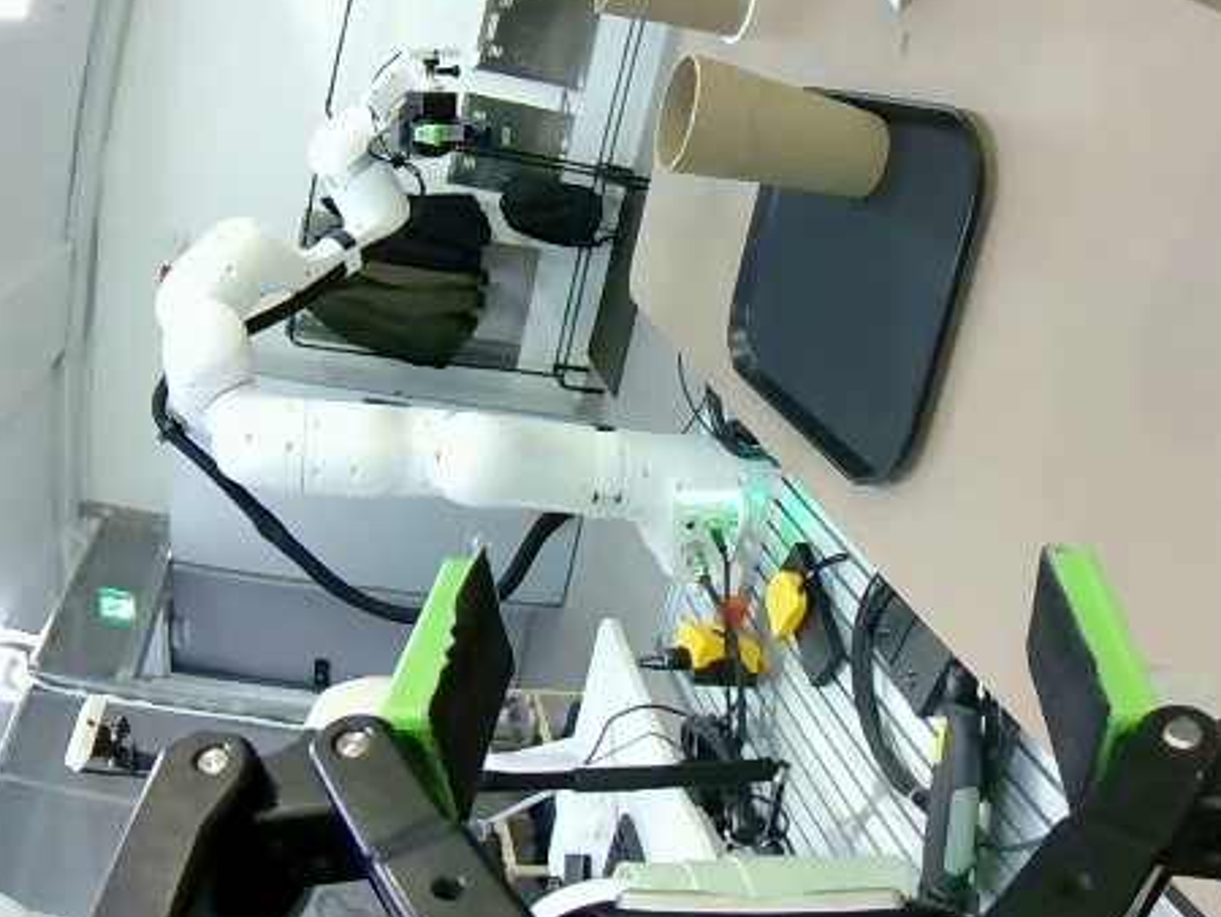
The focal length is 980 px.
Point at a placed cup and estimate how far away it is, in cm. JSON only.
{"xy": [747, 126], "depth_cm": 66.1}
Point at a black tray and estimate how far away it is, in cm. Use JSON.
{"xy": [850, 283], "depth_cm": 74.4}
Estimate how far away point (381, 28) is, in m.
4.047
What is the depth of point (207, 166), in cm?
397.6
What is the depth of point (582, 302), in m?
4.673
